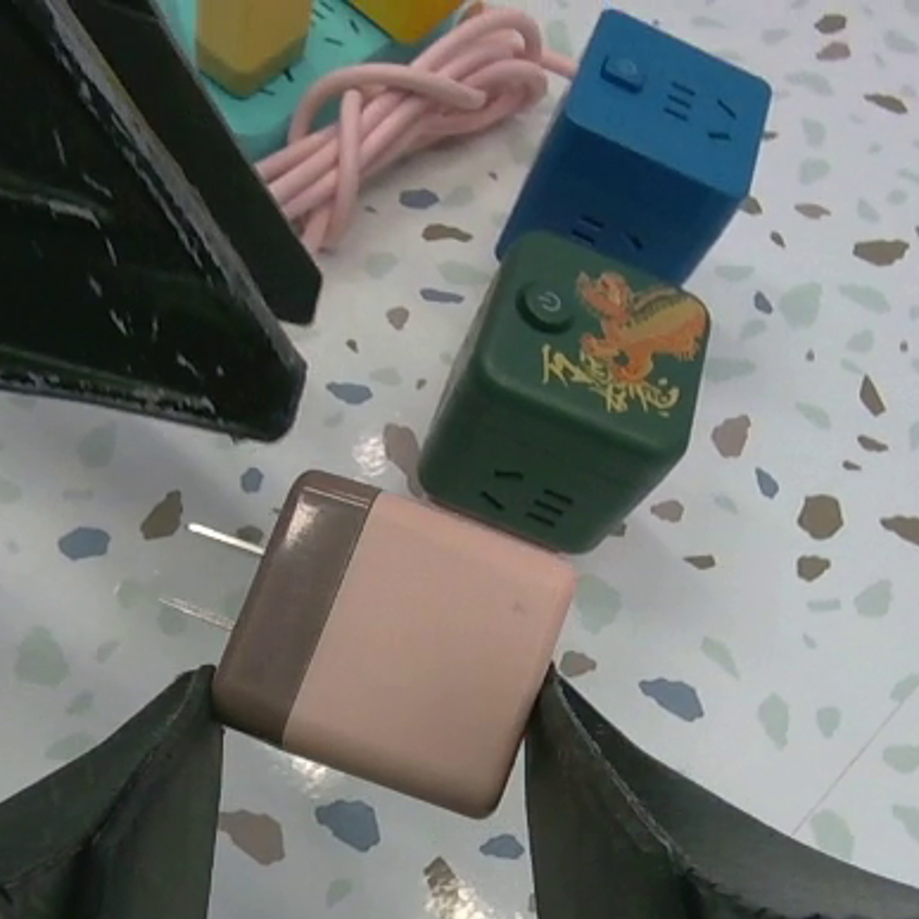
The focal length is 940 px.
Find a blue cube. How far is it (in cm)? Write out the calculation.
Pixel: (639, 176)
Edges: (549, 128), (732, 213)
Size in the image = √((732 − 549)² + (213 − 128)²) = 202 px
True size ≈ 5.8 cm
Distance from the camera = focal length × true size / size in the image = 940 × 5.8 / 202 = 27.0 cm
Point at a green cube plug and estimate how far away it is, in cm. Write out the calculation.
Pixel: (566, 414)
Edges: (462, 354), (688, 448)
Size in the image = √((688 − 462)² + (448 − 354)²) = 245 px
True size ≈ 5.8 cm
Distance from the camera = focal length × true size / size in the image = 940 × 5.8 / 245 = 22.3 cm
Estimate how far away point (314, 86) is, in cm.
33.9
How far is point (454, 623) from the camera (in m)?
0.131
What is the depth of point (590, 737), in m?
0.111
